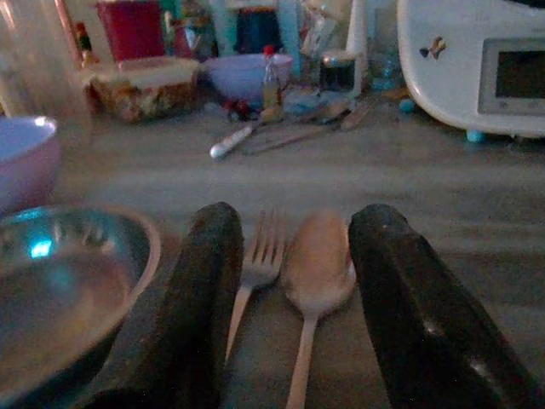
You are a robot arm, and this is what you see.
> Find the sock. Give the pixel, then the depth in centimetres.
No sock in view
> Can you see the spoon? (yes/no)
Yes
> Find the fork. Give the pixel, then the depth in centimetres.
x=260, y=256, 20.9 cm
